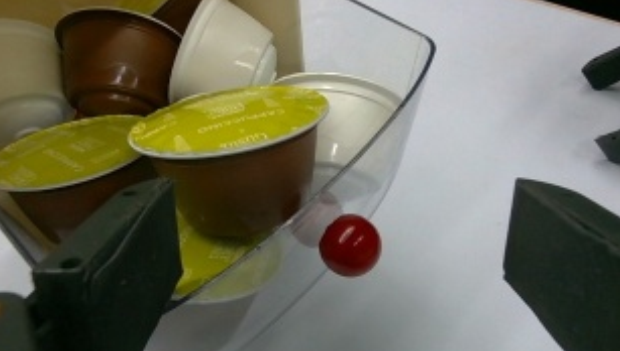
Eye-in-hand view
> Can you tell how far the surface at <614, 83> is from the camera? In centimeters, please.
35.0 cm
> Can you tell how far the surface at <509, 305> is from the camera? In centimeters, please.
23.6 cm
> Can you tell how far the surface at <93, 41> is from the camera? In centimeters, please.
17.6 cm
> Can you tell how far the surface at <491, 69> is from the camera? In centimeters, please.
37.2 cm
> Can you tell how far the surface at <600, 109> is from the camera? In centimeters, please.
33.1 cm
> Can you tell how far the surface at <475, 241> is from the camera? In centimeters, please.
26.4 cm
